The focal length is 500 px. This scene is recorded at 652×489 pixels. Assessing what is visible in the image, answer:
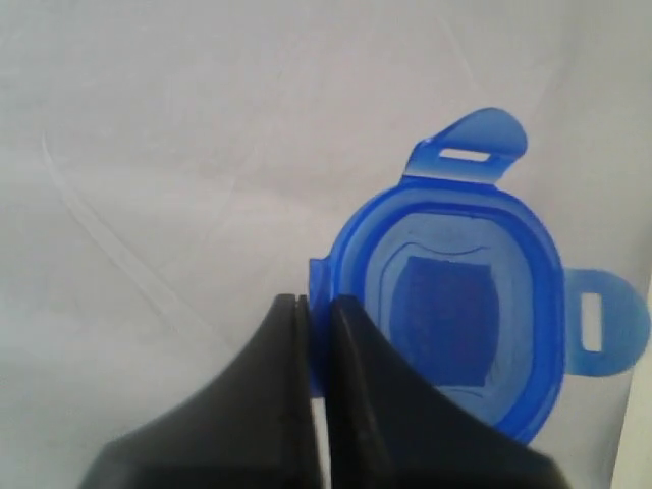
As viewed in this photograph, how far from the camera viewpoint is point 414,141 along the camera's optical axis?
551 millimetres

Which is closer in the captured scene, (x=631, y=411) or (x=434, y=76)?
(x=631, y=411)

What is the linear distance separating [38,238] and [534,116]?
561 mm

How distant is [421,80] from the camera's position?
0.562 m

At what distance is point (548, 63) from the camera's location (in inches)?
21.82

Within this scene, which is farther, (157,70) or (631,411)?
(157,70)

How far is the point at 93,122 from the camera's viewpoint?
0.584 meters

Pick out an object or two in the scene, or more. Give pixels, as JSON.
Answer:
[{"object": "lid", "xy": [465, 306]}]

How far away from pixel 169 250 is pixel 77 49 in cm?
27.1

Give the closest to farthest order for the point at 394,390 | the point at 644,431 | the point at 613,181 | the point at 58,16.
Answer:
the point at 394,390, the point at 644,431, the point at 613,181, the point at 58,16

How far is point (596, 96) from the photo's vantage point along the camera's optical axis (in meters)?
0.543

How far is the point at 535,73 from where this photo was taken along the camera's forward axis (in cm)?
55.3

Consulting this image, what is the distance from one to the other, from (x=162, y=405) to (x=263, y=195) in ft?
0.799

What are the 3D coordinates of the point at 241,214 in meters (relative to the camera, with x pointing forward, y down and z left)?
(0.552, -0.008, 0.090)

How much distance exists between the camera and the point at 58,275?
55.4 centimetres

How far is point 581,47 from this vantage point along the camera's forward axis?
1.820ft

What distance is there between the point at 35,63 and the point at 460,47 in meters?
0.499

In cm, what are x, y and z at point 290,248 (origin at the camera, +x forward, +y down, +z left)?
(54.1, 2.8, 3.6)
